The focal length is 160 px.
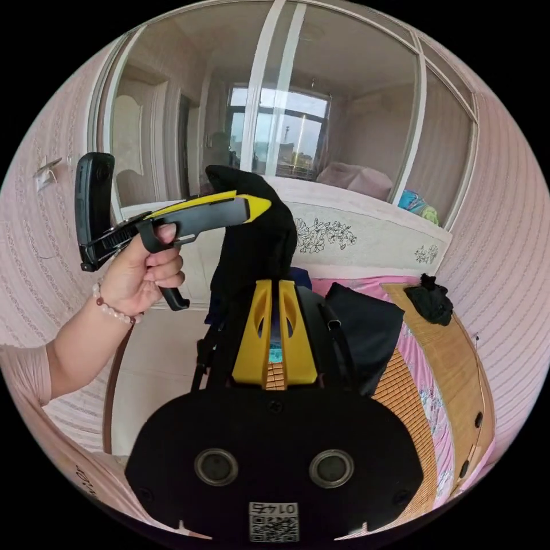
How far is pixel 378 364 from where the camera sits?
0.398m

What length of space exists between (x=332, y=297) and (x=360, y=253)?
61.0cm

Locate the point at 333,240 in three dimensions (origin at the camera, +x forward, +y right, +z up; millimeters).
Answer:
(844, 314, 217)

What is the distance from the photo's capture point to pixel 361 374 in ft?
1.312

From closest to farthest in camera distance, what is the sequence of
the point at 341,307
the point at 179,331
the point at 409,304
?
the point at 341,307 < the point at 409,304 < the point at 179,331

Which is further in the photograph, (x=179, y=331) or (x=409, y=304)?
(x=179, y=331)

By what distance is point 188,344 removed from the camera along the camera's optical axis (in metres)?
1.188

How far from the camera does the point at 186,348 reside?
1.158 metres

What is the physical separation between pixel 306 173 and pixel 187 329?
4.896 feet

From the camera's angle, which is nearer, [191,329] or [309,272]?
[309,272]

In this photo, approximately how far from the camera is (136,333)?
1.130 meters

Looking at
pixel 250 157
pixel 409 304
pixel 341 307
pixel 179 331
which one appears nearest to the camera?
pixel 341 307

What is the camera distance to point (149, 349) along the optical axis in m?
1.073

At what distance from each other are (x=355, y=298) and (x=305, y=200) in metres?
0.511

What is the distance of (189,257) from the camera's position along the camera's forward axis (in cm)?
99.2

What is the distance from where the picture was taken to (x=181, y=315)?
1.350m

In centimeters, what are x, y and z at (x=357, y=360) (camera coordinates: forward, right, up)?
(41.0, 24.4, -24.1)

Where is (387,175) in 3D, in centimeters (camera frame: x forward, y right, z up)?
(72.4, 68.7, 64.5)

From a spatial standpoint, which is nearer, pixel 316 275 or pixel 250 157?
pixel 250 157

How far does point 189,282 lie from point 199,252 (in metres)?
0.333

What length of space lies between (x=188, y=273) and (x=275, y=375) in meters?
0.942

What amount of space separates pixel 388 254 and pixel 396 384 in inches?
32.86

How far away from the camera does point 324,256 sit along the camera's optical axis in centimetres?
91.0
